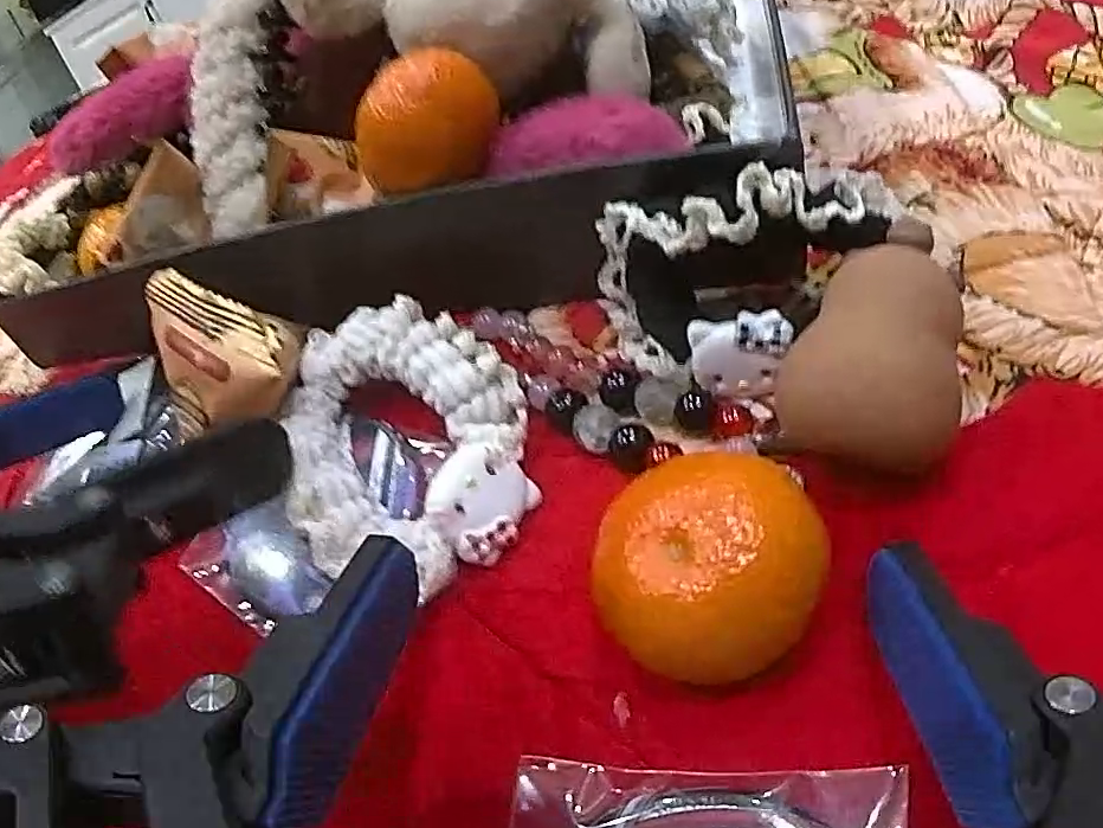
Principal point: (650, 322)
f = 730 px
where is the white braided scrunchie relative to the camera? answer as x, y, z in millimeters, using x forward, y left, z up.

(167, 55, -14)

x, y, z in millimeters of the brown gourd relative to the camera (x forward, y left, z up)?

(118, -40, -5)

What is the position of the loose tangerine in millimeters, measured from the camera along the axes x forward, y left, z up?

(101, -10, -31)

